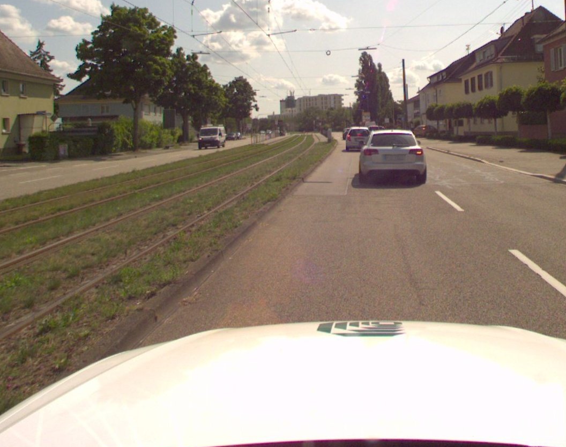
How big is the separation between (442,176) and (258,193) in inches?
257

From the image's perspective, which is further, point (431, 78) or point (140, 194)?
point (431, 78)

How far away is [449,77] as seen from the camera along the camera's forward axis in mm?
61042

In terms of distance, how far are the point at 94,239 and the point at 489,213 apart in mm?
6325

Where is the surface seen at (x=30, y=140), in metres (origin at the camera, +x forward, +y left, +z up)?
(36.14, 16.22, 5.59)

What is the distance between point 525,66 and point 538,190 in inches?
1379

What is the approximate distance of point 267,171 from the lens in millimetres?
18667

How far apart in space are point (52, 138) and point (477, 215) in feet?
112

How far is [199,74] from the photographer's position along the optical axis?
67.8 metres

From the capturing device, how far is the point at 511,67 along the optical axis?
40879 mm

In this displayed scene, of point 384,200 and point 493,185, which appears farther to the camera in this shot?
point 493,185

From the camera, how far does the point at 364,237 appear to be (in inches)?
290

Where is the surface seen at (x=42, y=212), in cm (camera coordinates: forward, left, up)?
(1114, 464, 31)

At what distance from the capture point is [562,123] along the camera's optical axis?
2939 cm

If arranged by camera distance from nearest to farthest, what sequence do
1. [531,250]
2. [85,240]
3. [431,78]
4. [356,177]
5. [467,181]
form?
1. [531,250]
2. [85,240]
3. [467,181]
4. [356,177]
5. [431,78]

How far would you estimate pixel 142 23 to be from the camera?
4092 centimetres

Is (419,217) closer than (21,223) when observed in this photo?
Yes

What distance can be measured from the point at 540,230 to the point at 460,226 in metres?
1.14

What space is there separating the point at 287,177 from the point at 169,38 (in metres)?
32.3

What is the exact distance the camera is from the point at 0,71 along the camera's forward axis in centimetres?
3954

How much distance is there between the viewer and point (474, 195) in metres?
11.0

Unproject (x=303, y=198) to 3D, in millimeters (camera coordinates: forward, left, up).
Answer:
(11325, -505, 550)

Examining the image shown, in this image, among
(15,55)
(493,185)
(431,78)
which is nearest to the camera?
(493,185)
